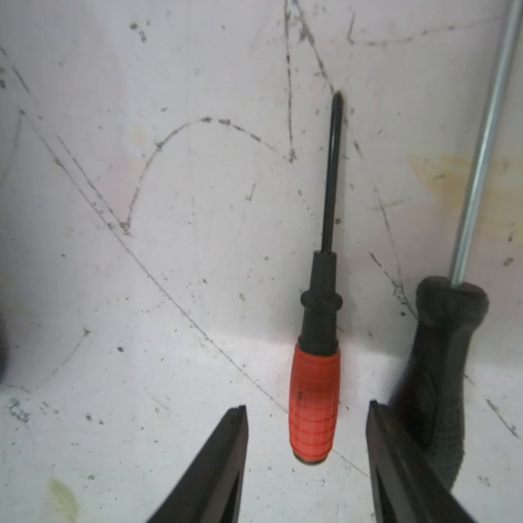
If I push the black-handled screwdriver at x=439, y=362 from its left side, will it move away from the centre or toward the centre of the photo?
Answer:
Away from the centre.
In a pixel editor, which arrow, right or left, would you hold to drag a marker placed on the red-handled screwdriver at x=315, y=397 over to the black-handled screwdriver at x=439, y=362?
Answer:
Right.
